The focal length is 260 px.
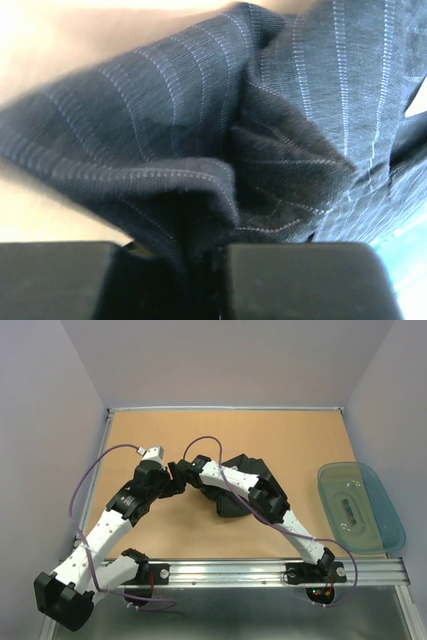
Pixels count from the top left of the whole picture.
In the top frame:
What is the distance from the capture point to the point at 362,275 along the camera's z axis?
3.1 cm

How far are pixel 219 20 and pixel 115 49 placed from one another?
0.037m

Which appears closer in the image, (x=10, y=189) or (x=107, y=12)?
(x=107, y=12)

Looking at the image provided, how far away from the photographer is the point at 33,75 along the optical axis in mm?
80

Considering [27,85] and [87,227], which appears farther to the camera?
[87,227]

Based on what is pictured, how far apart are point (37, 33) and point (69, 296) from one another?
0.240 ft

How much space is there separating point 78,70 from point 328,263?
0.089 metres

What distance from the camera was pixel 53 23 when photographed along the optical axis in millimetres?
74

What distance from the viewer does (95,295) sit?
44mm

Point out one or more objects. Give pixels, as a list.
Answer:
- shirt [200, 134]

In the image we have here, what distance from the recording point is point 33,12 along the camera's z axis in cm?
7.1

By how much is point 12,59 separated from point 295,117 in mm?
92

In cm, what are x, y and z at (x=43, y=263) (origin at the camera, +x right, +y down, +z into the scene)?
(-2.1, 1.3, 3.3)

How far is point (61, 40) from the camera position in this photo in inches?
3.07

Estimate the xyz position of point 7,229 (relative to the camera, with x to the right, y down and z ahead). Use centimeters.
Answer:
(-9.3, 3.0, 11.7)

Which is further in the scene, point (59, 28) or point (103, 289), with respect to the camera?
point (59, 28)

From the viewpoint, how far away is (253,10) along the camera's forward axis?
0.096 m

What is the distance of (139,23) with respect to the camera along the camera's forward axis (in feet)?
0.278
